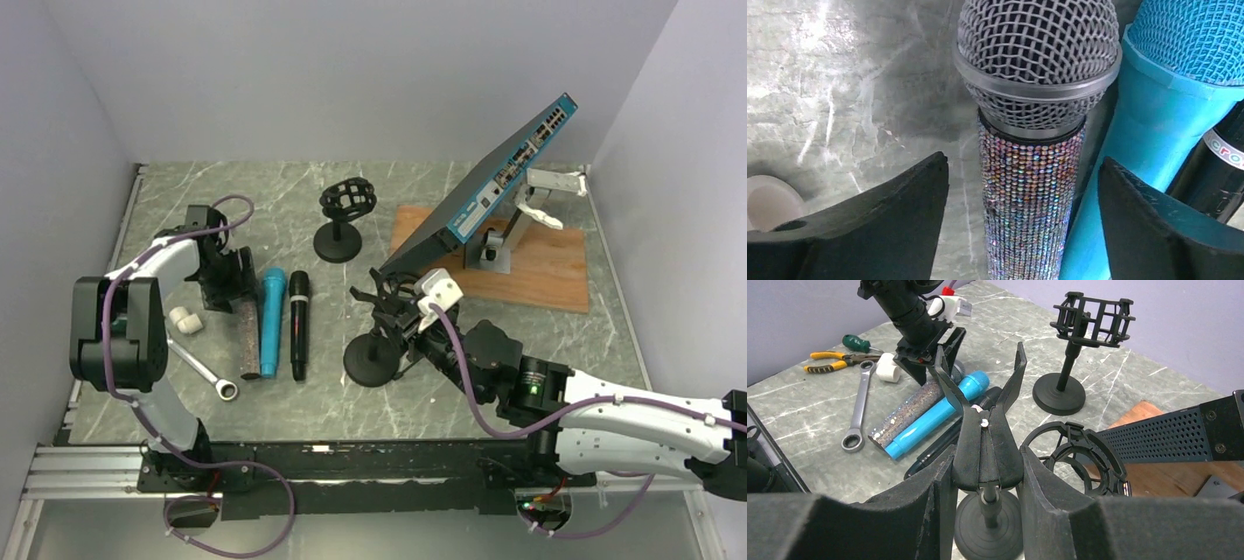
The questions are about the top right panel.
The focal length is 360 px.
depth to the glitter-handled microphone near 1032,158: 11 cm
